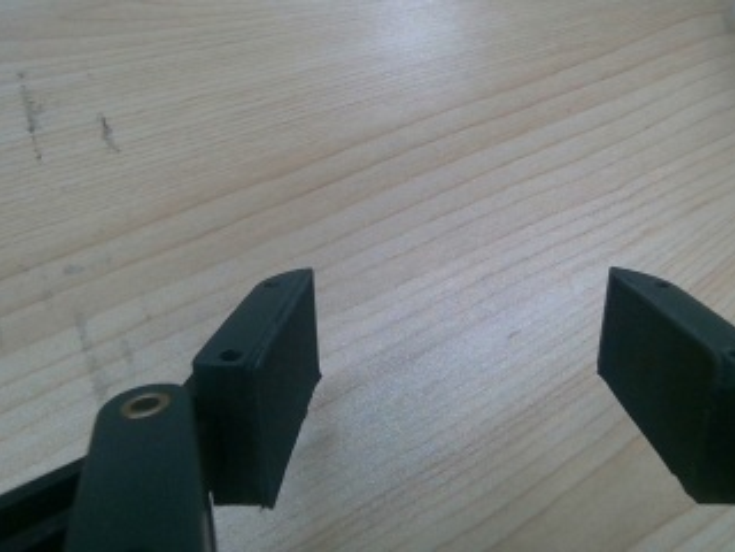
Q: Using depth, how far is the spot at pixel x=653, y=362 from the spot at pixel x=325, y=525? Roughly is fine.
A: 9 centimeters.
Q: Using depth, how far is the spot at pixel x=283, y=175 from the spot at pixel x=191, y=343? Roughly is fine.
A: 6 centimeters.
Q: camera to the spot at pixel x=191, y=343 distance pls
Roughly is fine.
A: 14 centimeters.
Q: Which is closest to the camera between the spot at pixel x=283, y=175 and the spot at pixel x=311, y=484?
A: The spot at pixel x=311, y=484.
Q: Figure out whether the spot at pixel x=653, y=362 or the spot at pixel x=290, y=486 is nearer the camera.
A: The spot at pixel x=653, y=362.
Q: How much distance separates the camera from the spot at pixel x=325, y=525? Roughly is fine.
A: 12 centimeters.
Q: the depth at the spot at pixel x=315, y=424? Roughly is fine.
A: 13 centimeters.
